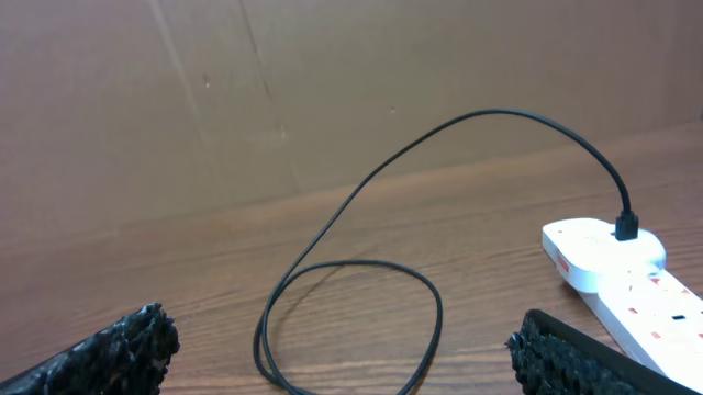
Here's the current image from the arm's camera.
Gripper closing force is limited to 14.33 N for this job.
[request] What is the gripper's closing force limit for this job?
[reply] 14.33 N
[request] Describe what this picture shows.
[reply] A black cable curls over a brown wood-grain surface and runs to a white power strip on the right, with two dark, rough-textured gripper fingers at the lower edges.
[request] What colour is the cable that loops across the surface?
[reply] Black
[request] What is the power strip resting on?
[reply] A brown wood-grain surface
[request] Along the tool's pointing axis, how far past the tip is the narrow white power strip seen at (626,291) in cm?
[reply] around 14.6cm
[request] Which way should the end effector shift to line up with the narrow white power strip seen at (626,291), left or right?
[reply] right
